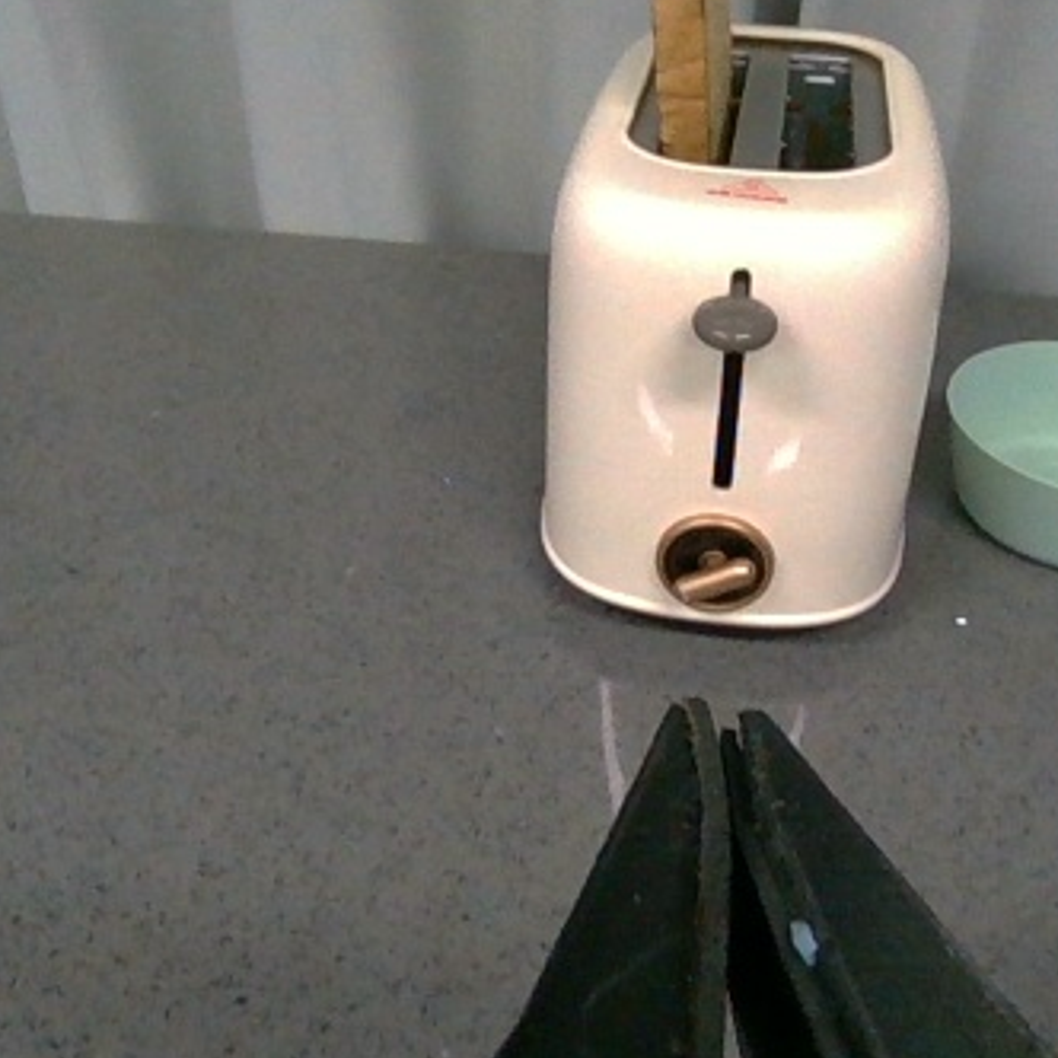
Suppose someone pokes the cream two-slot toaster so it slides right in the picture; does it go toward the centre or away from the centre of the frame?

away from the centre

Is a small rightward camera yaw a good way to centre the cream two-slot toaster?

yes

